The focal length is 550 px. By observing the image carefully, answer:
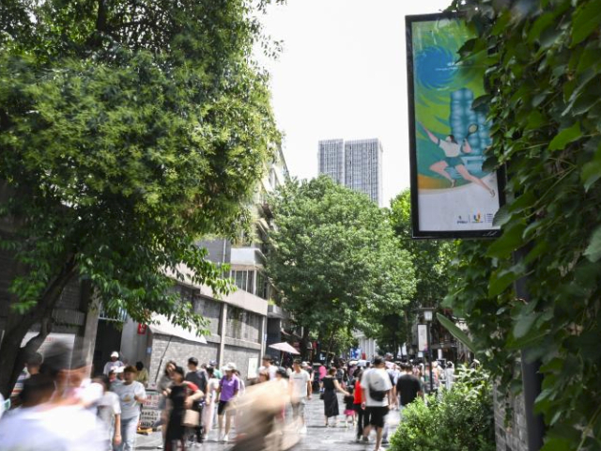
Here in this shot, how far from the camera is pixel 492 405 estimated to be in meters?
7.77

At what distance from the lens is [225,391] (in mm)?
13892

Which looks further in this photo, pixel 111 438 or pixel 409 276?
pixel 409 276

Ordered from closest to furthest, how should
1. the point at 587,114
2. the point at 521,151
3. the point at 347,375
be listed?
1. the point at 587,114
2. the point at 521,151
3. the point at 347,375

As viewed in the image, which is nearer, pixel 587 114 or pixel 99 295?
pixel 587 114

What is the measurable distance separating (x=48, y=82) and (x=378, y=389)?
8.47 m

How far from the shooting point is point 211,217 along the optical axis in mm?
11174

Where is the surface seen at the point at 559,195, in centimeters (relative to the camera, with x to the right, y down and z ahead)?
(113, -13, 242)

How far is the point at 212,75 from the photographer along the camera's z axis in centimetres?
1026

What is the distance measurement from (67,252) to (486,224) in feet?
26.1

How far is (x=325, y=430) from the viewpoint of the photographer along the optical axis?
16.3 meters

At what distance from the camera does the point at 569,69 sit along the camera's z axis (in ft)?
7.40

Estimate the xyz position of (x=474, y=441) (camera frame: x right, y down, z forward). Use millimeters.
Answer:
(2409, 2981, 7645)

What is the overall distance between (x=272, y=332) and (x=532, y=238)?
39808 mm

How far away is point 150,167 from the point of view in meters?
9.19

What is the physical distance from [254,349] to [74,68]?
2702 centimetres

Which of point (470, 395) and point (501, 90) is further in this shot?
point (470, 395)

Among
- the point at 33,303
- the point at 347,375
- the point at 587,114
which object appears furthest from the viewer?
the point at 347,375

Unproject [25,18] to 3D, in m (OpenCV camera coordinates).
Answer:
(-4.85, -3.66, 9.73)

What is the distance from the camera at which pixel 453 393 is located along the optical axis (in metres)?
9.38

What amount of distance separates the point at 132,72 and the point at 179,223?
9.08 ft

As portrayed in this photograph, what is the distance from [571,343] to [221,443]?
39.3ft

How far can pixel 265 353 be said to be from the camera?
3752 centimetres
